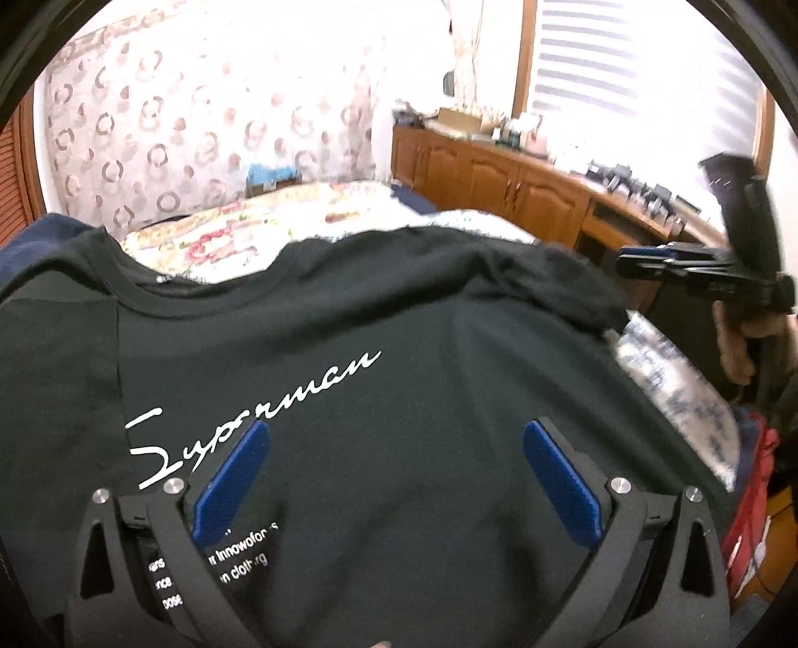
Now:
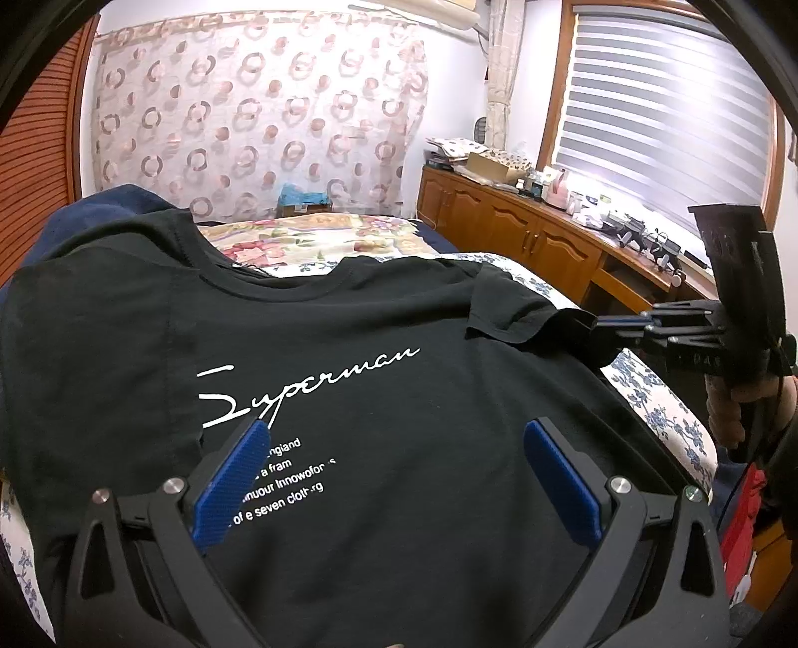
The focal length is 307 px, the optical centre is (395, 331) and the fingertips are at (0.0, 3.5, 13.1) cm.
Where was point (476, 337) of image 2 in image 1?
[453, 326]
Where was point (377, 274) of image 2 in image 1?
[328, 257]
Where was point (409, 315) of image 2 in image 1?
[367, 308]
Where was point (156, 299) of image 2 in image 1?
[74, 343]
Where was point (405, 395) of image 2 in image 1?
[365, 418]
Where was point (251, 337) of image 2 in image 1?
[179, 368]
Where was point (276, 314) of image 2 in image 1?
[207, 333]
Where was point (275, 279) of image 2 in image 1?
[206, 286]
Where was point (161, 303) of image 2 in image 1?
[79, 347]
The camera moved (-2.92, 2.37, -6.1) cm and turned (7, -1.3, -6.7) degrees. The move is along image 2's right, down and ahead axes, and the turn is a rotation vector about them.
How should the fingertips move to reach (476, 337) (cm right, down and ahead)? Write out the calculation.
In image 1: (453, 326)
Lens distortion: small
With the camera's turn undone = (453, 326) rotated by (-7, 1.3, 6.7) degrees = (459, 371)
Parallax in y = 371 - 337 = 34 px
Pixels from centre = 371 - 331 = 40 px
Depth = (focal length * move down - pixels from centre * move ahead) / parallax = (307 * 2.37 - 40 * (-6.1)) / 34 = (727.59 - (-244)) / 34 = 971.59 / 34 = 28.6 cm
Right of the camera ≈ 7.7 cm
Down from the camera ≈ 0.6 cm
Offset = (right, down, depth) - fingertips = (7.7, 0.6, 28.6) - (0.0, 3.5, 13.1) = (7.7, -2.9, 15.5) cm
Would closing now pinch that exact spot? no
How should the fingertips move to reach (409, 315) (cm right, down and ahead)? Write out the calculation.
In image 1: (367, 308)
Lens distortion: small
With the camera's turn undone = (367, 308) rotated by (-7, 1.3, 6.7) degrees = (375, 343)
Parallax in x = 375 - 409 = -34 px
Pixels from centre = 375 - 395 = -20 px
Depth = (focal length * move right - pixels from centre * move ahead) / parallax = (307 * (-2.92) - (-20) * (-6.1)) / (-34) = (-896.44 - 122) / (-34) = -1018.44 / (-34) = 30.0 cm
Right of the camera = (x - centre x) * depth / focal length = (409 - 395) * 30.0 / 307 = 1.4 cm
Down from the camera = (y - centre y) * depth / focal length = (315 - 331) * 30.0 / 307 = -1.6 cm
Offset = (right, down, depth) - fingertips = (1.4, -1.6, 30.0) - (0.0, 3.5, 13.1) = (1.4, -5.1, 16.9) cm
Would closing now pinch that exact spot? no
